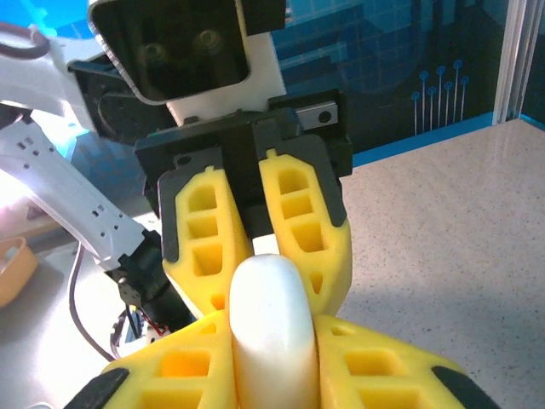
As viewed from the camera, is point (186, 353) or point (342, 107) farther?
point (342, 107)

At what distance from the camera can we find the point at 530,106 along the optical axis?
2.346 feet

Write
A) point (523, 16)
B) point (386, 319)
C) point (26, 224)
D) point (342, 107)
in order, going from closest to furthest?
point (342, 107) → point (386, 319) → point (523, 16) → point (26, 224)

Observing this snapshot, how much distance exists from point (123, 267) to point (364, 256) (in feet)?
1.144

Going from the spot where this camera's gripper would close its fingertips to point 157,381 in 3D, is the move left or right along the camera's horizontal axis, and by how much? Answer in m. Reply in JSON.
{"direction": "left", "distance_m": 0.022}

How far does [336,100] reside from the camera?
0.152m

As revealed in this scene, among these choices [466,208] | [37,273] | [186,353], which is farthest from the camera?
[37,273]

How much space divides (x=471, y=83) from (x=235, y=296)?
0.835 meters

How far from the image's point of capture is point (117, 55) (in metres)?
0.101

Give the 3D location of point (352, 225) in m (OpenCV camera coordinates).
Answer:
(0.138, 0.031, 0.587)

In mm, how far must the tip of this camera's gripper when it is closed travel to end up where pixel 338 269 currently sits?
26

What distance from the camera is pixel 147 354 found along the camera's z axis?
0.223 feet

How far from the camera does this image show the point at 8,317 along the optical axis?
63.3cm

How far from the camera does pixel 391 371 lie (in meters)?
0.068

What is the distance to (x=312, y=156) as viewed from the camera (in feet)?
0.406

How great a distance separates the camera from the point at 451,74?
0.706 metres

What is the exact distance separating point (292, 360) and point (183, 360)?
0.92 inches

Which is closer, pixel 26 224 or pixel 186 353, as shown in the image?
pixel 186 353

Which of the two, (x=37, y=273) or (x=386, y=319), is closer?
(x=386, y=319)

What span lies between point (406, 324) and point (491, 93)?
61.2 cm

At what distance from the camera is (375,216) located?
0.590 meters

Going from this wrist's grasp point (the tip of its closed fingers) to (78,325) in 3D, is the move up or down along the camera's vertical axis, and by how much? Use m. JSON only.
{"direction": "down", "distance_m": 0.098}

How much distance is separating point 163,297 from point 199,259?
385 mm

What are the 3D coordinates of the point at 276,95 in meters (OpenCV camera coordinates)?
(0.001, -0.052, 0.153)

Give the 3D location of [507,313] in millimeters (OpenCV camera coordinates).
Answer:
(284, 127, 400)

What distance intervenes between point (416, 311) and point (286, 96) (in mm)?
381

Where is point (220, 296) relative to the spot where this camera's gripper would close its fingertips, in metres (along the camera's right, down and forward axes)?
(-0.018, -0.007, 0.011)
